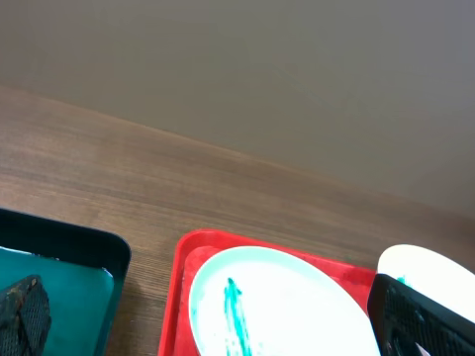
Does the plate at [271, 308] sit left of your fingertips?
A: No B: Yes
A

What should the robot do to move the red tray at [203, 242] to where the plate at [271, 308] is? Give the distances along the camera's left/right, up/down and forward/back.
A: left: 2.7 in / up: 2.2 in / back: 1.9 in B: left: 2.7 in / down: 2.2 in / back: 1.9 in C: right: 2.7 in / down: 2.2 in / back: 1.9 in D: right: 2.7 in / up: 2.2 in / back: 1.9 in
C

